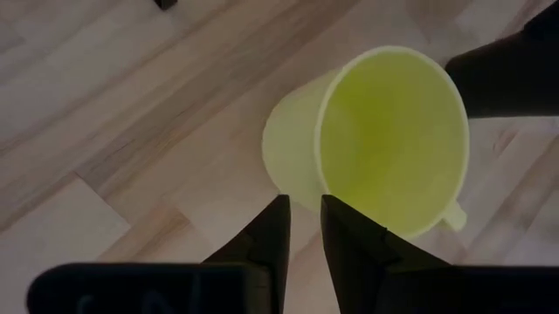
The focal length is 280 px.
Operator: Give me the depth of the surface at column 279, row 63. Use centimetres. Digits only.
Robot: 19.4
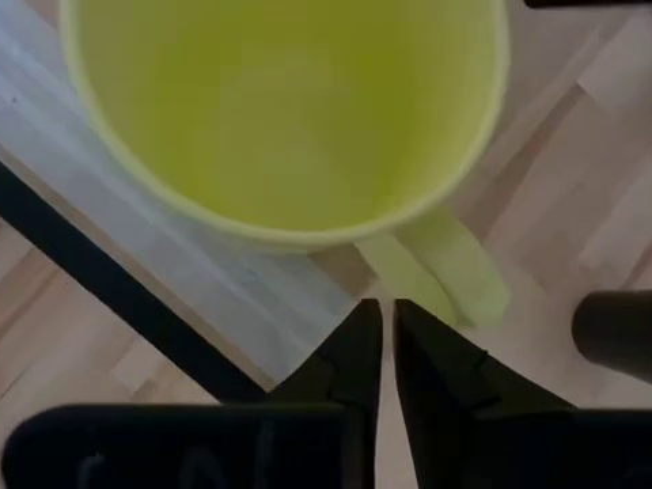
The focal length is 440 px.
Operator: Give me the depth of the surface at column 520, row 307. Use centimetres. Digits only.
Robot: 32.8
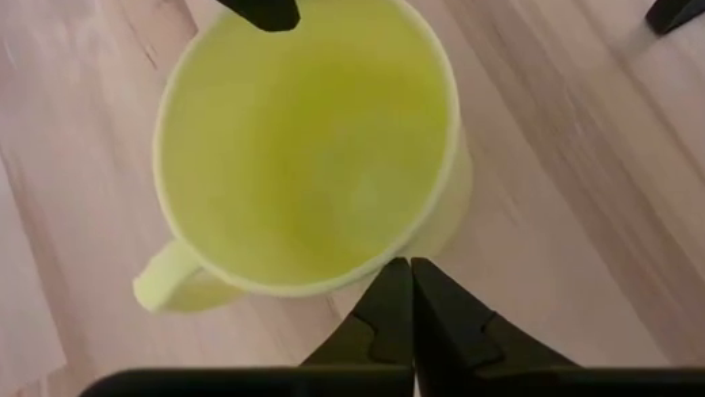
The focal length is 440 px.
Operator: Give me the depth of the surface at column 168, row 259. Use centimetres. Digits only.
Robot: 13.2
